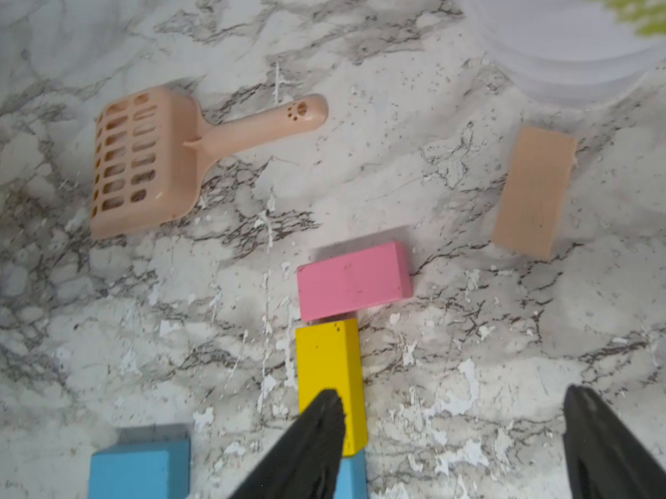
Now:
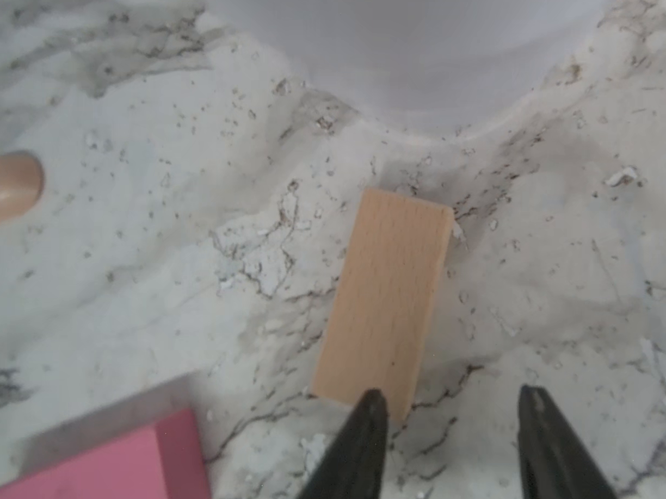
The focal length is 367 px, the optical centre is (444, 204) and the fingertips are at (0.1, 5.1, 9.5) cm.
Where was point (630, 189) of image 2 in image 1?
out of view
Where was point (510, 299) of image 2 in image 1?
[606, 205]
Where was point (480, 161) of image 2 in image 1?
[594, 117]
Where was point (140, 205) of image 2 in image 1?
[380, 129]
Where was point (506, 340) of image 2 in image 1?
[600, 230]
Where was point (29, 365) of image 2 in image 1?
[318, 211]
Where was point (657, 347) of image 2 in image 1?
out of view
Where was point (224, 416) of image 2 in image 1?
[422, 251]
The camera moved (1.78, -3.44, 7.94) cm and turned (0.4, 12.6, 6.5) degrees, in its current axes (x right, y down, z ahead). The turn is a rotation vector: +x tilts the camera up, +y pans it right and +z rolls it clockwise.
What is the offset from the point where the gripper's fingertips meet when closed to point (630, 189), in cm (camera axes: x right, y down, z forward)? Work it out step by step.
In image 1: out of view, so can't triangulate
Depth by eye ≈ 12.7 cm
Right of the camera = (x - centre x) × depth / focal length = (630 - 444) × 12.7 / 367 = 6.4 cm
Down from the camera = (y - centre y) × depth / focal length = (189 - 204) × 12.7 / 367 = -0.5 cm
Offset = (right, down, depth) - fingertips = (6.4, -0.5, 12.7) - (0.1, 5.1, 9.5) = (6.3, -5.6, 3.2) cm
Would closing now pinch that exact spot? no
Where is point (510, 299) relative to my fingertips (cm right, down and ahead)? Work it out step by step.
In image 1: (606, 205)
Lens distortion: small
Without the rotation = (606, 205) rotated by (-0.4, -12.6, -6.5) degrees = (516, 195)
Parallax in y = 195 - 299 = -104 px
Pixels from centre = 195 - 204 = -9 px
Depth = (focal length × move down - pixels from centre × move ahead) / parallax = (367 × (-3.44) - (-9) × 7.94) / (-104) = (-1262.48 - (-71.46)) / (-104) = -1191.02 / (-104) = 11.5 cm
Right of the camera ≈ 2.1 cm
Down from the camera ≈ 2.7 cm
Offset = (right, down, depth) - fingertips = (2.1, 2.7, 11.5) - (0.1, 5.1, 9.5) = (2.0, -2.4, 2.0) cm
Would closing now pinch that exact spot? no
